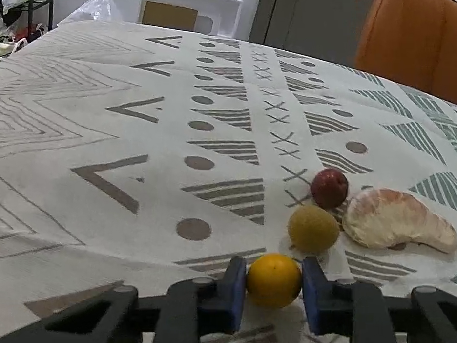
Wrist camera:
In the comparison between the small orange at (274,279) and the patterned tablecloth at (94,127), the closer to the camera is the small orange.
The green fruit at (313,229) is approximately 0.028 metres in width.
